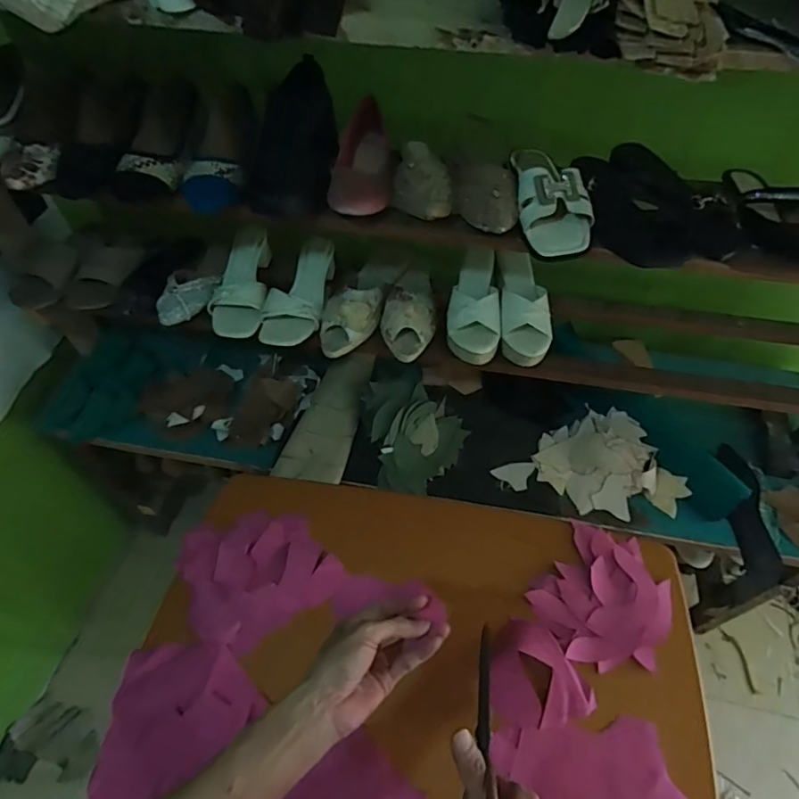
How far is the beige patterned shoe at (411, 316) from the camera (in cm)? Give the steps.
Opposite edges: (421, 270), (398, 361)
Physical size across the line of sight: about 15.7 cm
Apparent size = sqrt((421 - 398)^2 + (361 - 270)^2) = 94 px
Focal length: about 530 px
Distance = focal length * physical size / apparent size = 530 * 15.7 / 94 = 88.5 cm
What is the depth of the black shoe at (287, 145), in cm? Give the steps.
Opposite edges: (313, 56), (278, 216)
Physical size across the line of sight: about 21.3 cm
Apparent size = sqrt((313 - 278)^2 + (216 - 56)^2) = 164 px
Distance = focal length * physical size / apparent size = 530 * 21.3 / 164 = 68.8 cm
